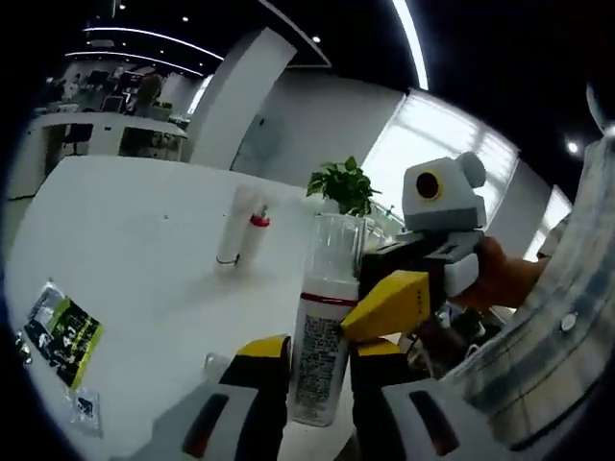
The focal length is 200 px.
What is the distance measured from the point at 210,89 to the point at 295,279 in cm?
287.2

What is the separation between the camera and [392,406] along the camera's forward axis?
0.142ft

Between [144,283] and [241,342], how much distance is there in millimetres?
190

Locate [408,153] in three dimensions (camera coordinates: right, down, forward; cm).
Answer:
(114.3, -111.3, 214.4)

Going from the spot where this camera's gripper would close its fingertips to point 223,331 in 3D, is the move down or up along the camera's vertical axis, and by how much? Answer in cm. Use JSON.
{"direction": "down", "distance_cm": 8.4}

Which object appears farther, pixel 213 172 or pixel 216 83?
pixel 216 83

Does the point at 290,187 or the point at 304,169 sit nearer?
the point at 290,187

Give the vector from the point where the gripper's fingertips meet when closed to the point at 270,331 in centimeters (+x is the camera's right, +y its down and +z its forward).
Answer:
(-7.5, 9.9, 19.0)

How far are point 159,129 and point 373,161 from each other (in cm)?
261.0

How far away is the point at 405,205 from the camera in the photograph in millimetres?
175

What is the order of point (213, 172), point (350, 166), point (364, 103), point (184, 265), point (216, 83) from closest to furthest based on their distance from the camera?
point (184, 265) → point (213, 172) → point (350, 166) → point (216, 83) → point (364, 103)

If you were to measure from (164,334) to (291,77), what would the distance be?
3.990 m

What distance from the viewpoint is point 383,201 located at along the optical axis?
2361 mm

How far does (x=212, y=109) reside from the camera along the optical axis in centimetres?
186.3

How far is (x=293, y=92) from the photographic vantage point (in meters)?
2.717

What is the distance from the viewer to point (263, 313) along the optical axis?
343 mm

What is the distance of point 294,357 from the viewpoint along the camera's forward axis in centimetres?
9.3

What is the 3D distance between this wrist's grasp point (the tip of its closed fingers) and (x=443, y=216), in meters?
0.131

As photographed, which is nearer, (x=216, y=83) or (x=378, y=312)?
(x=378, y=312)

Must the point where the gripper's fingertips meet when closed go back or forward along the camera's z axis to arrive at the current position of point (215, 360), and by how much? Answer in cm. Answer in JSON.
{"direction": "forward", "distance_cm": 6.9}

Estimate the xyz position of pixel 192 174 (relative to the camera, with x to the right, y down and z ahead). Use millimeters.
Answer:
(-551, -308, 746)

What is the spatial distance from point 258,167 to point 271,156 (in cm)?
29.9

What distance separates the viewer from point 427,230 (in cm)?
16.5

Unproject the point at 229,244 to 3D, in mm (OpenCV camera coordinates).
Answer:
(-153, 2, 333)

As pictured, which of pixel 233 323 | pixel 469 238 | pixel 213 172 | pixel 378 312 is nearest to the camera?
pixel 378 312

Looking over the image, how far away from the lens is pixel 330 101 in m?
2.480

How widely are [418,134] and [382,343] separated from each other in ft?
8.911
